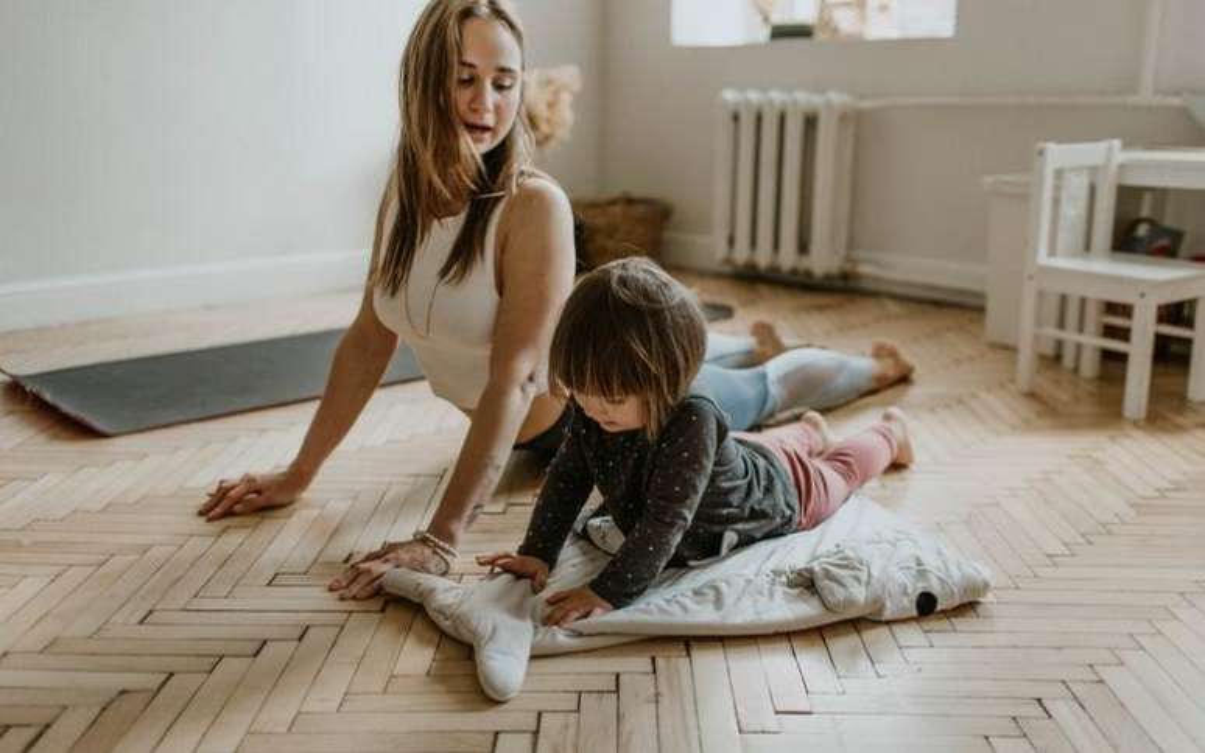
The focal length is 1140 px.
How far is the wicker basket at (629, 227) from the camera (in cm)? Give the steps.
Edges: (574, 212), (672, 212)
Physical span ≈ 38.7 cm
Apparent span = 672 − 574 = 98 px
Depth = focal length × physical span ÷ apparent span = 1140 × 38.7 ÷ 98 = 450.2 cm
